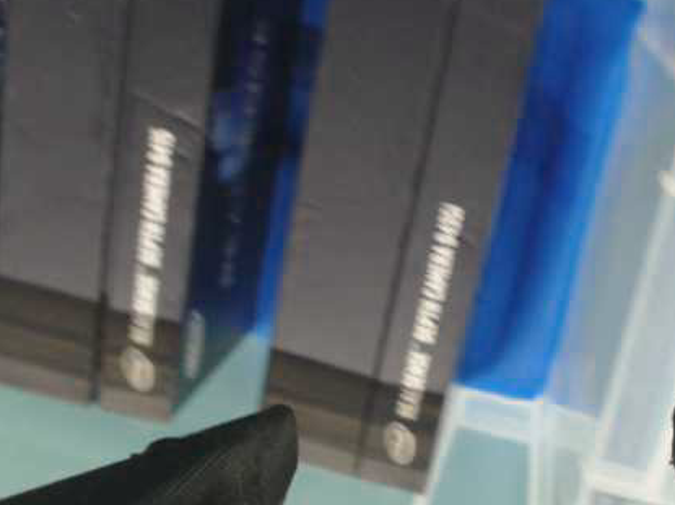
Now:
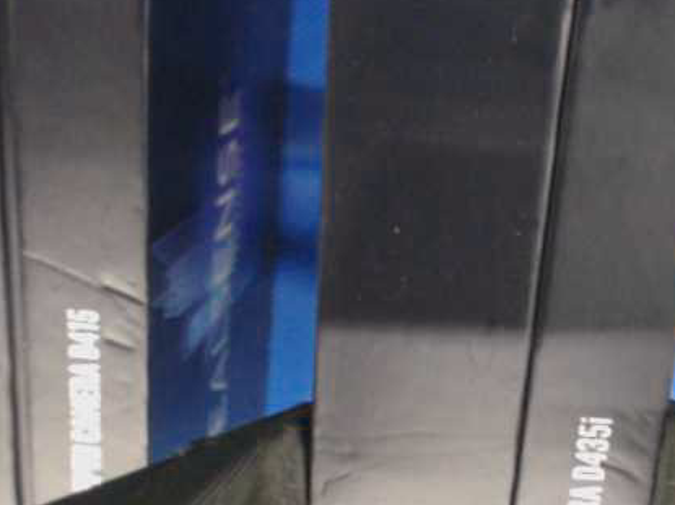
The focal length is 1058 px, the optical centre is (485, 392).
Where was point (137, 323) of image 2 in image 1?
[196, 145]
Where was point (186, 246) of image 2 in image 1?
[228, 106]
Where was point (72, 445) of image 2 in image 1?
[144, 223]
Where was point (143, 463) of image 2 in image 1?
[189, 239]
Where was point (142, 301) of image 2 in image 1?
[201, 130]
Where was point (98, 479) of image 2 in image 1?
[159, 250]
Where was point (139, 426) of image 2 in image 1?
[189, 218]
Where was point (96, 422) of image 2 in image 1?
[164, 209]
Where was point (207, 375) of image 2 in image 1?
[230, 208]
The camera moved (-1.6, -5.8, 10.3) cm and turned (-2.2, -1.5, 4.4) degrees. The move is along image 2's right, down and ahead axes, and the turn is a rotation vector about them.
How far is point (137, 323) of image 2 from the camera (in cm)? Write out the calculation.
In image 1: (196, 145)
Lens distortion: small
With the camera's turn undone = (196, 145) rotated by (2.2, 1.5, -4.4) degrees = (203, 126)
Parallax in y = 126 - 323 = -197 px
Pixels from centre = 126 - 392 = -266 px
Depth = (focal length * move down - pixels from centre * move ahead) / parallax = (1058 * (-5.8) - (-266) * 10.3) / (-197) = (-6136.4 - (-2739.8)) / (-197) = -3396.6 / (-197) = 17.2 cm
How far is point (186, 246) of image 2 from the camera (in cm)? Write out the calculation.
In image 1: (228, 106)
Lens distortion: small
With the camera's turn undone = (228, 106) rotated by (2.2, 1.5, -4.4) degrees = (232, 84)
Parallax in y = 84 - 246 = -162 px
Pixels from centre = 84 - 392 = -308 px
Depth = (focal length * move down - pixels from centre * move ahead) / parallax = (1058 * (-5.8) - (-308) * 10.3) / (-162) = (-6136.4 - (-3172.4)) / (-162) = -2964 / (-162) = 18.3 cm
